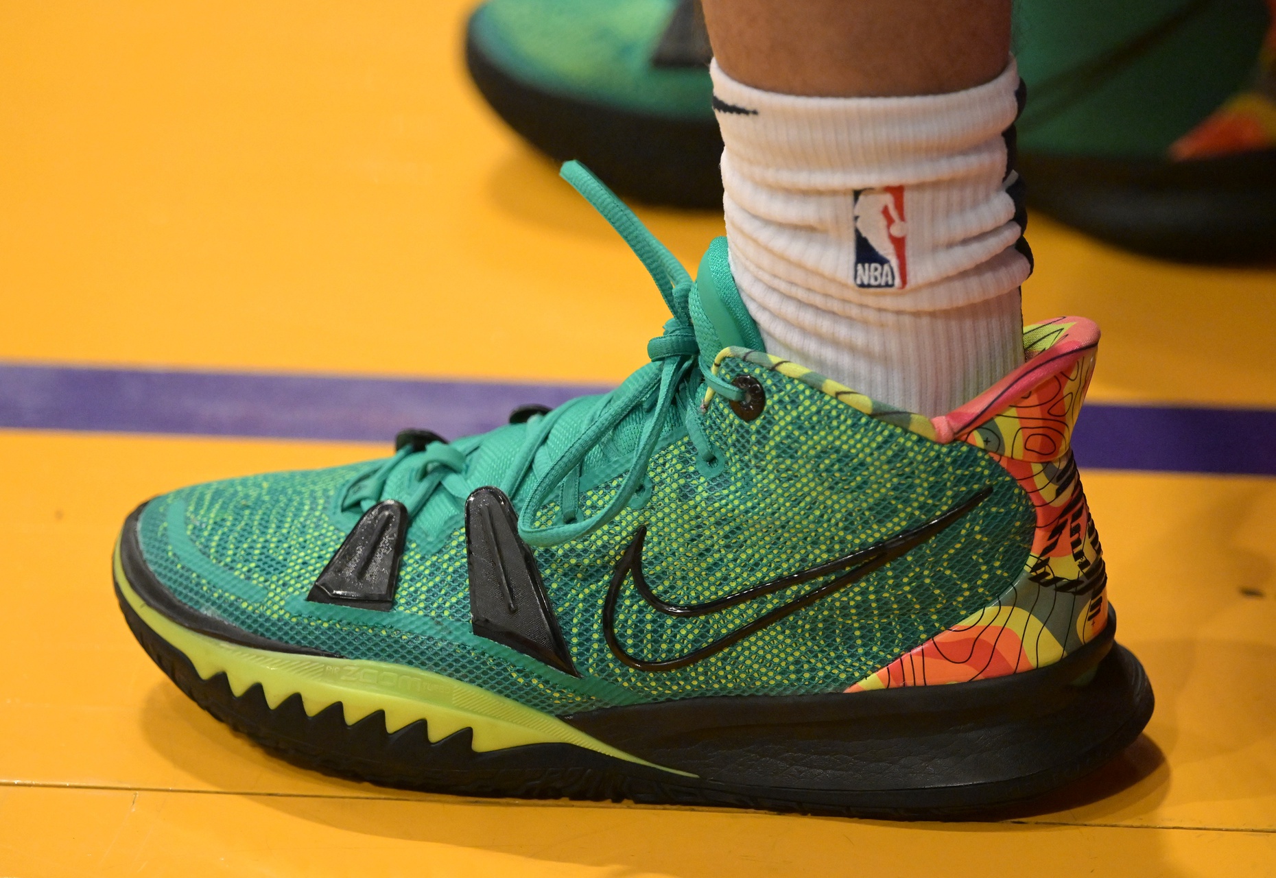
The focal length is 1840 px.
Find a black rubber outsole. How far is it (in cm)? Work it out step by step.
Position in the image: (728, 745)
Opposite edges: (154, 661), (1127, 745)
Apparent size = sqrt((1127 - 154)^2 + (745 - 661)^2) = 977 px
Actual size: about 29.4 cm
Distance = focal length * actual size / apparent size = 1840 * 29.4 / 977 = 55.4 cm
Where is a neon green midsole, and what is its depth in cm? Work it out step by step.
Position in the image: (370, 686)
Opposite edges: (120, 590), (687, 774)
Apparent size = sqrt((687 - 120)^2 + (774 - 590)^2) = 596 px
Actual size: about 18.2 cm
Distance = focal length * actual size / apparent size = 1840 * 18.2 / 596 = 56.2 cm
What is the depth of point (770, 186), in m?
0.50
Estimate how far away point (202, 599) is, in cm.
57.8
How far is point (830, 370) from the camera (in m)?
0.52
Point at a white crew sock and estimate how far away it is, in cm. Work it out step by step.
Position in the image: (902, 247)
Opposite edges: (716, 64), (989, 383)
Apparent size = sqrt((989 - 716)^2 + (383 - 64)^2) = 420 px
Actual size: about 11.3 cm
Distance = focal length * actual size / apparent size = 1840 * 11.3 / 420 = 49.5 cm
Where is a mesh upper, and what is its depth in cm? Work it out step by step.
Position in the image: (688, 557)
Opposite edges: (164, 582), (1026, 538)
Apparent size = sqrt((1026 - 164)^2 + (582 - 538)^2) = 863 px
Actual size: about 25.1 cm
Distance = focal length * actual size / apparent size = 1840 * 25.1 / 863 = 53.5 cm
